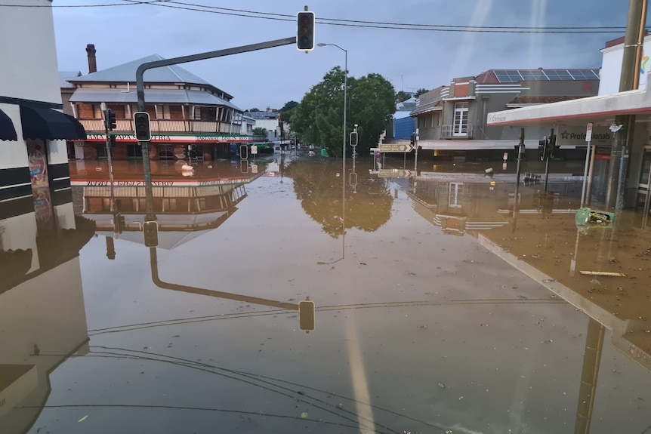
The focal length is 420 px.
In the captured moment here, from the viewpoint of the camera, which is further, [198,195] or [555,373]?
[198,195]

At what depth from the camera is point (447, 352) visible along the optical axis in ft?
17.1

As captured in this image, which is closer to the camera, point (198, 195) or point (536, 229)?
point (536, 229)

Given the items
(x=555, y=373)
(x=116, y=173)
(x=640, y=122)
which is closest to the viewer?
(x=555, y=373)

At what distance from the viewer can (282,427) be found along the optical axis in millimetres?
3883

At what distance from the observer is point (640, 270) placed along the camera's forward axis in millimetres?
8328

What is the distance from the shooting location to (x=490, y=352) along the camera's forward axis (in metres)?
5.23

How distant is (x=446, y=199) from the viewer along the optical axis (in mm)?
18219

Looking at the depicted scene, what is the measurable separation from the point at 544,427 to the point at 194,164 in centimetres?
3873

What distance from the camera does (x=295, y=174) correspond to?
30141mm

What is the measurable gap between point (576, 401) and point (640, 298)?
12.2ft

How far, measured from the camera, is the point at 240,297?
22.9 feet

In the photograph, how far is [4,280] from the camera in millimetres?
7816

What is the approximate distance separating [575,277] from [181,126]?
3773 cm

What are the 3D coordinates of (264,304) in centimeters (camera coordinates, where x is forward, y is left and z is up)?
(671, 97, -140)

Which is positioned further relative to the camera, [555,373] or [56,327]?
[56,327]

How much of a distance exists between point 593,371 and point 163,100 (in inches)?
1584

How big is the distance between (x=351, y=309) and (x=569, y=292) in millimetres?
3845

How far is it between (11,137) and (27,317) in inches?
478

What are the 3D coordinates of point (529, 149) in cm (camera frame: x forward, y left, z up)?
(4234, -2058, 677)

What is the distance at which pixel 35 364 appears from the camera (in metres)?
4.93

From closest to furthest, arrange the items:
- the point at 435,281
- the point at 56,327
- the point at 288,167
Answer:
the point at 56,327
the point at 435,281
the point at 288,167

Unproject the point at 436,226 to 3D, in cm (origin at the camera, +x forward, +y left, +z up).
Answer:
(1262, -332, -29)
